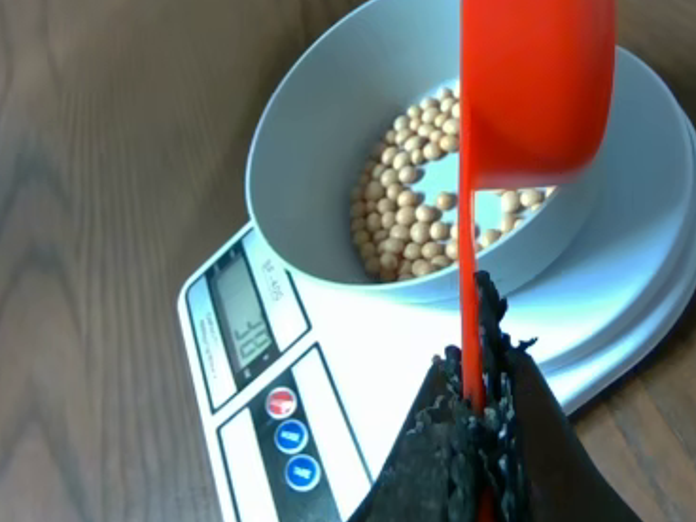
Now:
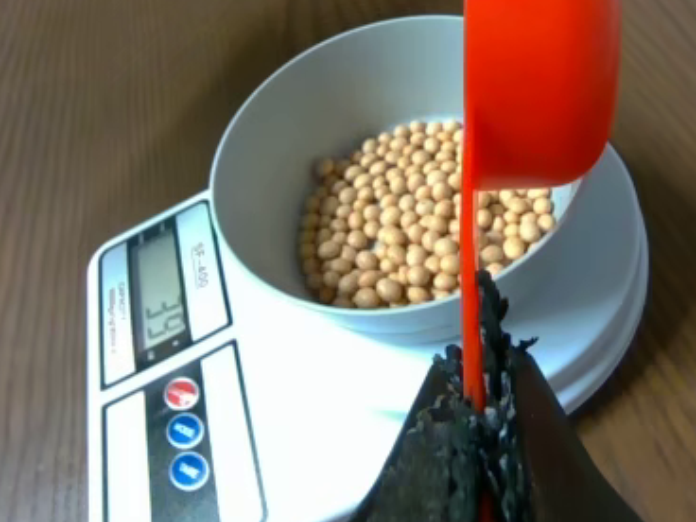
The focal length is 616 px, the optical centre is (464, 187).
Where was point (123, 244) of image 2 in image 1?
[203, 277]
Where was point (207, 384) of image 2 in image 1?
[301, 389]
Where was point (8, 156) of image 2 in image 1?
[92, 222]
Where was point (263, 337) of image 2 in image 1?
[342, 331]
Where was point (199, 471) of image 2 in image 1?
[311, 471]
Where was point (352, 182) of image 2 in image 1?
[391, 163]
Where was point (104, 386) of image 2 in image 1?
[214, 410]
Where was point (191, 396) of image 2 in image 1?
[290, 403]
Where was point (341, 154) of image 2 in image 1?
[375, 137]
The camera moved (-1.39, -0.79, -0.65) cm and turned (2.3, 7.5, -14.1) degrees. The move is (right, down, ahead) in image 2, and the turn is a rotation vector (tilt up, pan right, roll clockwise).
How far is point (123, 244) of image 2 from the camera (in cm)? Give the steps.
Same point in image 1: (203, 277)
Lens distortion: small
Corrected for the turn = (203, 277) rotated by (-2.3, -7.5, 14.1) degrees = (82, 228)
Parallax in x = 82 - 123 = -41 px
Pixels from centre = 82 - 464 = -382 px
Depth = (focal length * move right - pixels from centre * move ahead) / parallax = (616 * (-1.39) - (-382) * (-0.65)) / (-41) = (-856.24 - 248.3) / (-41) = -1104.54 / (-41) = 26.9 cm
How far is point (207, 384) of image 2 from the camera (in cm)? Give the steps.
Same point in image 1: (301, 389)
Lens distortion: small
Corrected for the turn = (301, 389) rotated by (-2.3, -7.5, 14.1) degrees = (158, 368)
Parallax in x = 158 - 207 = -49 px
Pixels from centre = 158 - 464 = -306 px
Depth = (focal length * move right - pixels from centre * move ahead) / parallax = (616 * (-1.39) - (-306) * (-0.65)) / (-49) = (-856.24 - 198.9) / (-49) = -1055.14 / (-49) = 21.5 cm
